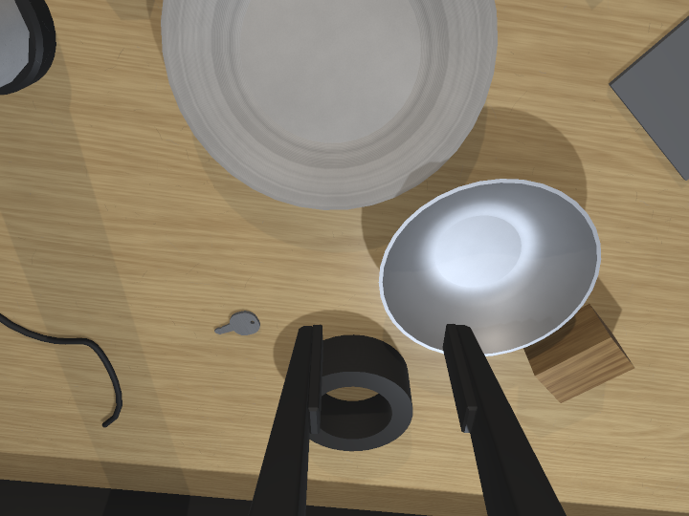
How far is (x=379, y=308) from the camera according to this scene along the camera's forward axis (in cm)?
46.3

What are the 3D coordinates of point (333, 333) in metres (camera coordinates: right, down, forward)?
(-0.011, 0.074, 0.481)

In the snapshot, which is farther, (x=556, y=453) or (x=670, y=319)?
(x=556, y=453)

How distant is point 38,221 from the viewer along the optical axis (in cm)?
41.5

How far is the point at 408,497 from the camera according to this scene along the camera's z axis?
635 millimetres

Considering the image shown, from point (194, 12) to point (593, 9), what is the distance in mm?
256

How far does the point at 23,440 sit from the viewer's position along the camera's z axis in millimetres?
578

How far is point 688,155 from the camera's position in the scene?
14.66 inches

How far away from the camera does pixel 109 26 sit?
331mm

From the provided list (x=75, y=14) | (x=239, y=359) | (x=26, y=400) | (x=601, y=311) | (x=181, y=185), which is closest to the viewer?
(x=75, y=14)

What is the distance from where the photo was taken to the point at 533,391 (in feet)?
1.716

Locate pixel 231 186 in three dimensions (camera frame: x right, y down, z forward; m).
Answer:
(-0.090, -0.057, 0.396)

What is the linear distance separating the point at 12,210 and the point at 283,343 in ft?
0.850

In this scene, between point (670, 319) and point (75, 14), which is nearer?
point (75, 14)

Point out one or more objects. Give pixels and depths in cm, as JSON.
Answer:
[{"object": "plate", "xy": [330, 90], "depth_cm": 34.9}, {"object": "key", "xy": [241, 324], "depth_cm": 47.1}, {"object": "bowl", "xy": [491, 265], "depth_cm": 43.0}, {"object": "block", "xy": [577, 356], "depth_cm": 43.2}]

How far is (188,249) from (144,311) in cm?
8.8

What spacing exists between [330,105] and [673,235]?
30.5cm

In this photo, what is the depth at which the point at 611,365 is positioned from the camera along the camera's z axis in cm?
43.8
